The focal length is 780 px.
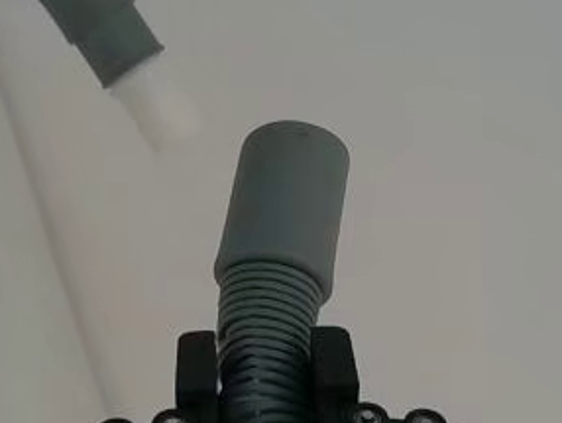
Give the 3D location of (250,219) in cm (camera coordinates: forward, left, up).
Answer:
(17.3, 0.7, -0.2)

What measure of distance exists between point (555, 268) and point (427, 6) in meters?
0.173

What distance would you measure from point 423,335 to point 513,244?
0.250 feet

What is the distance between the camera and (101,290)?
417 mm

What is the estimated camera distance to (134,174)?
1.673ft

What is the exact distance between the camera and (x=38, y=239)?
38.0 centimetres

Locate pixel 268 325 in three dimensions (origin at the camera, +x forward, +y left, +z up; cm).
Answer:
(16.3, 0.3, -2.4)

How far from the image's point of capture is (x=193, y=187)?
1.637ft

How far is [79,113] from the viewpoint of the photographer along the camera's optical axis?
0.484 metres

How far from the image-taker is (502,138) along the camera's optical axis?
1.549ft

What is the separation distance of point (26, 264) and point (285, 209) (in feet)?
0.742

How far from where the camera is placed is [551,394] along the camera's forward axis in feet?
1.542

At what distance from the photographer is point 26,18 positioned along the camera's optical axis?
468mm

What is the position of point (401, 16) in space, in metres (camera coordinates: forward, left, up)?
(0.477, -0.071, 0.115)

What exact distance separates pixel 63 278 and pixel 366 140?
0.200m

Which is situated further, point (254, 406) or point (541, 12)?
point (541, 12)

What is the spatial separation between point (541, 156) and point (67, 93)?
0.290 meters

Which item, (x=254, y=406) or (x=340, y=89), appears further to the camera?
(x=340, y=89)

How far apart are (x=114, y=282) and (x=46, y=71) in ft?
0.446

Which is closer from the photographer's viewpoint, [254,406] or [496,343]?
[254,406]

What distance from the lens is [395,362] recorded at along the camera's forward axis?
0.478 meters
